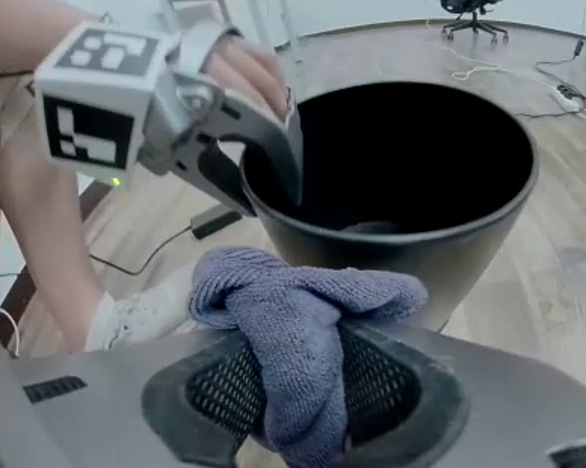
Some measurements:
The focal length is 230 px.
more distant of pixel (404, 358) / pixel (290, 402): Pixel (290, 402)
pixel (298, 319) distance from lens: 8cm
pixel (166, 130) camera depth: 11cm
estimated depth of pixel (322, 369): 9cm
